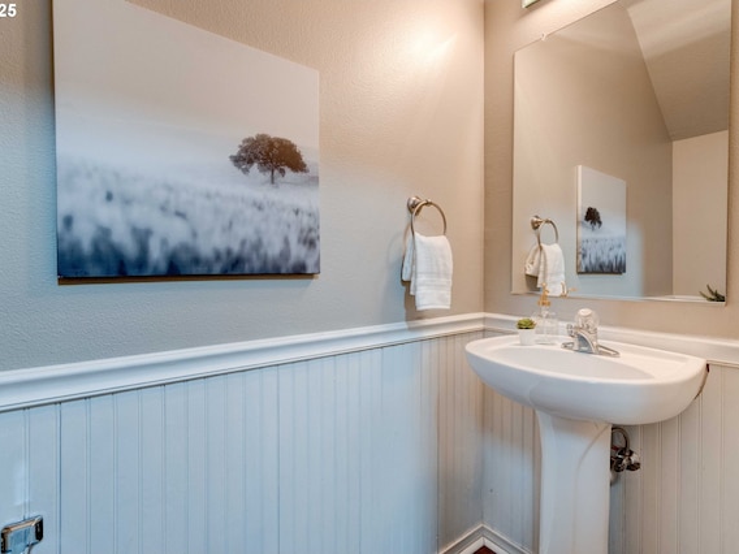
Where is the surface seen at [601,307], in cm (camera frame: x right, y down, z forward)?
(80, 11, 127)

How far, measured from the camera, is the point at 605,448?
1.08 m

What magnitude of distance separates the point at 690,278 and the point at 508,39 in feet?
3.73

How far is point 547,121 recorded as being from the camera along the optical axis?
56.5 inches

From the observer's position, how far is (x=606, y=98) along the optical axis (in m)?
1.31

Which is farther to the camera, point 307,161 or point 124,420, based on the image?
point 307,161

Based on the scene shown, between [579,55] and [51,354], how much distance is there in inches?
71.3

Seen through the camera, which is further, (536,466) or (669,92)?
(536,466)

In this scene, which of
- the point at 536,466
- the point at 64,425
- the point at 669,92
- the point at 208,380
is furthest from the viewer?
the point at 536,466

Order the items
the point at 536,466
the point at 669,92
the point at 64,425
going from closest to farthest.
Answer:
1. the point at 64,425
2. the point at 669,92
3. the point at 536,466

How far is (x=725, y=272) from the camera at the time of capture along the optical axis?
99 cm

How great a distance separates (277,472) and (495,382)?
0.67 meters

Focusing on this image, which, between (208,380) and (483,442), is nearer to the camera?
(208,380)

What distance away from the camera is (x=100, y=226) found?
792 millimetres

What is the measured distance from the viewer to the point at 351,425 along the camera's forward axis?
47.7 inches

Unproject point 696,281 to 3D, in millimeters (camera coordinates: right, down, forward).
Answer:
(933, 13, 1048)

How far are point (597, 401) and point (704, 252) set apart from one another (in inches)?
22.7

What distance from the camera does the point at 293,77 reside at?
1044mm

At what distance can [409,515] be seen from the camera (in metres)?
1.36

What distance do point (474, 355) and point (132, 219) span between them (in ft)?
3.17

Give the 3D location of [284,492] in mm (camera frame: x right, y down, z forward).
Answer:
(-244, 618, 1068)

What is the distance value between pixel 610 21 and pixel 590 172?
499 mm

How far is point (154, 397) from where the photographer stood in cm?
88
